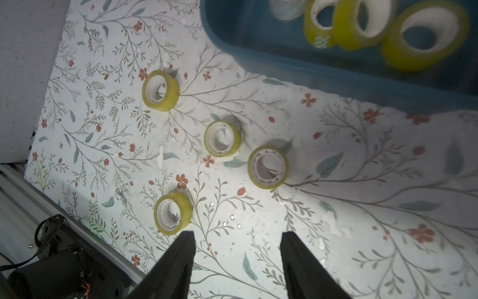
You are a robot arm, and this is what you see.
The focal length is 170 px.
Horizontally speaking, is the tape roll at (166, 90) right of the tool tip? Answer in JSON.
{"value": false}
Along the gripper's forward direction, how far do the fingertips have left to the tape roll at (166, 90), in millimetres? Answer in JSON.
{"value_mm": 163}
